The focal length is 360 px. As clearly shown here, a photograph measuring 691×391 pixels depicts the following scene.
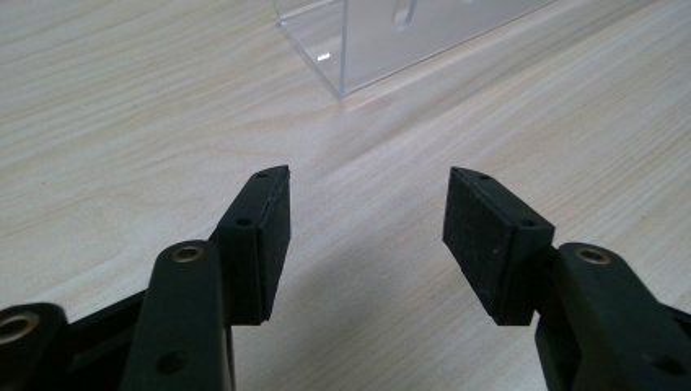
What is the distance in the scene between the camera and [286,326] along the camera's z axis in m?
0.12

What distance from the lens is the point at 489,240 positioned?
7.3 centimetres

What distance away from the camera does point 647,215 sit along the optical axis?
0.14 metres

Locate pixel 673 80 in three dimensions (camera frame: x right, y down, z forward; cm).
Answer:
(16.8, -5.9, 18.0)

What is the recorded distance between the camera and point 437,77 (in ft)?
0.58

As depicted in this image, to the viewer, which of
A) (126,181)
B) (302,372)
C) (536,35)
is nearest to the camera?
(302,372)

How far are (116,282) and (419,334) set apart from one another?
0.11 meters

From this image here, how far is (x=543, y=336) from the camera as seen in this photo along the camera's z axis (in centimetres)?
6.6

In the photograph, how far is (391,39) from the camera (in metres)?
0.15

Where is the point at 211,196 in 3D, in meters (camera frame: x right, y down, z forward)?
(-0.053, 0.000, 0.140)

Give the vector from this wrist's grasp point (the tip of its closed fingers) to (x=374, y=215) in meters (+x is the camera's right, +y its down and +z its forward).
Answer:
(0.001, 0.006, 0.027)

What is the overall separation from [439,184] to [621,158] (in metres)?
0.09

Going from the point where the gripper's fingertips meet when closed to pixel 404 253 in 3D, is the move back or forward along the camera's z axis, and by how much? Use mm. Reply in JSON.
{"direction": "forward", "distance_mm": 20}

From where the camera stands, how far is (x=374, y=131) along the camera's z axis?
159 mm

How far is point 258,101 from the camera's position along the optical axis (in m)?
0.16

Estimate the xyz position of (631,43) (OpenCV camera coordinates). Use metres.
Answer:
(0.157, -0.084, 0.193)

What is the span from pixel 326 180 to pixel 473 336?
7.9 centimetres

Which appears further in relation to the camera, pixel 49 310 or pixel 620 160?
pixel 620 160

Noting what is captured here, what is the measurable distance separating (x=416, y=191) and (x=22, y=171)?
0.16 metres

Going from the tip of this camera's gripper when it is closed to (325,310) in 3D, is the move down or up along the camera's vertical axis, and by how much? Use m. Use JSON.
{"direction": "down", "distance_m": 0.037}

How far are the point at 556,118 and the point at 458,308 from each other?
106 mm

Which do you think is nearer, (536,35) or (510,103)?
(510,103)

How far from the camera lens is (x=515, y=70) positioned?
18.0 centimetres

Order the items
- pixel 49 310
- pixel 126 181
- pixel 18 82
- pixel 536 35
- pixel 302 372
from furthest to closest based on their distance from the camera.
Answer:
pixel 536 35 → pixel 18 82 → pixel 126 181 → pixel 302 372 → pixel 49 310

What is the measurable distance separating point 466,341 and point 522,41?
16.1 centimetres

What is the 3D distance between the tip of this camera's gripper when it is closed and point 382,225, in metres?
0.03

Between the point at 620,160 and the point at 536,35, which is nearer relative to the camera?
the point at 620,160
